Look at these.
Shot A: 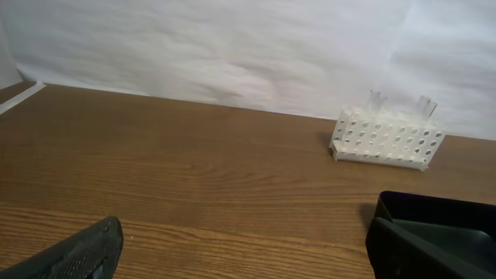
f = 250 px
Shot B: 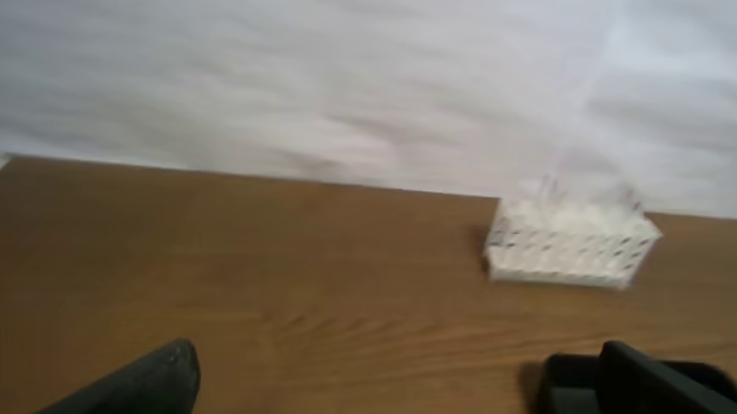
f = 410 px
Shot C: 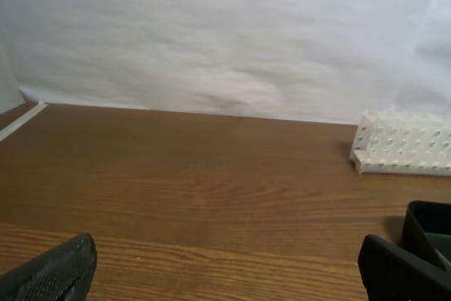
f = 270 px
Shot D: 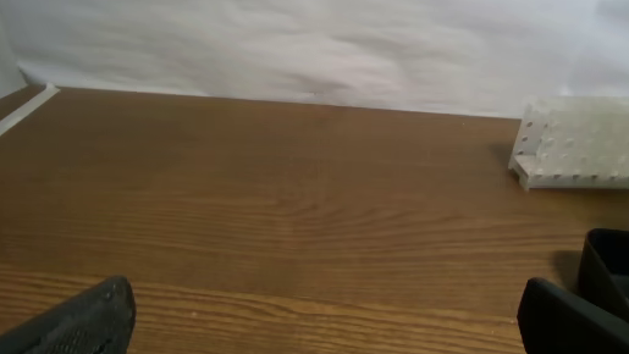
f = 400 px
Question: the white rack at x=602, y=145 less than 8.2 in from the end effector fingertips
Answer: No.

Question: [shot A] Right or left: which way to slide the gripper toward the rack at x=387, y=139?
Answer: Right.

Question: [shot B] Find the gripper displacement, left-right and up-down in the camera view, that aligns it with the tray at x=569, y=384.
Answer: 6.0 in to the right, then 9.4 in down.

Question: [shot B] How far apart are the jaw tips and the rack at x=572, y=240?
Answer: ~16.5 in.

